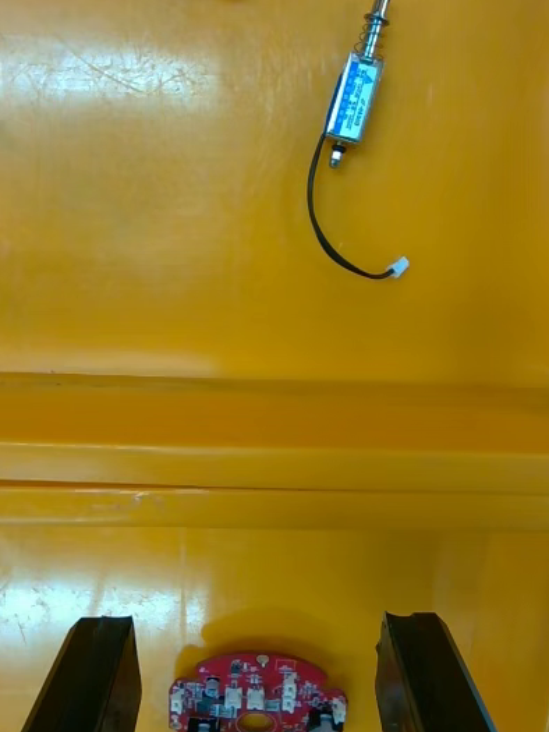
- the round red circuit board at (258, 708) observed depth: 273 millimetres.
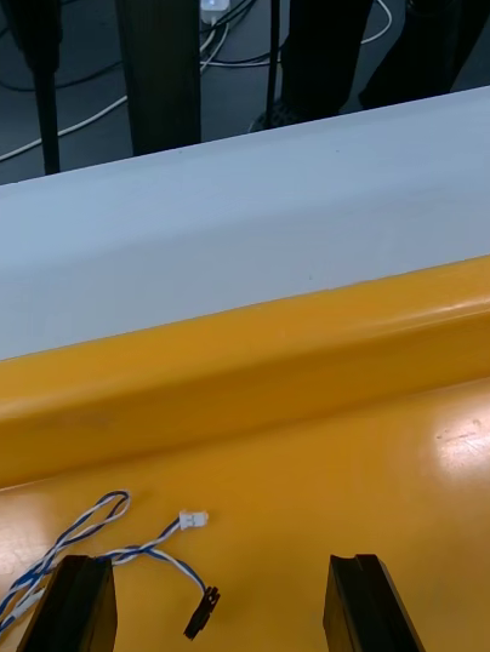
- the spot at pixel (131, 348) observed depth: 112 millimetres.
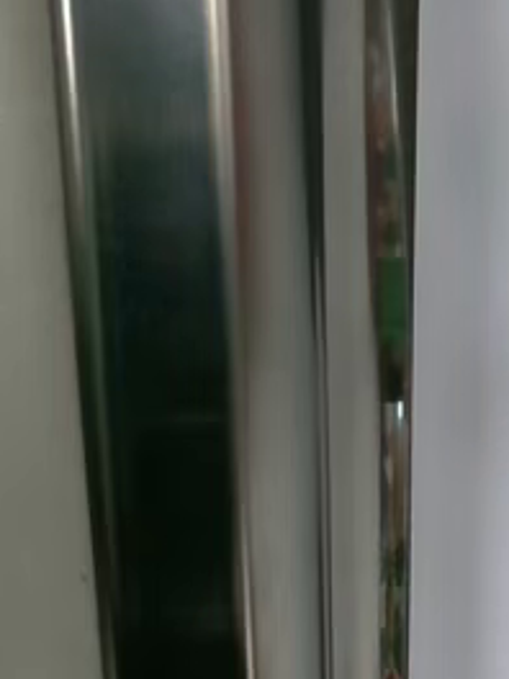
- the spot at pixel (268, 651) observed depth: 73 millimetres.
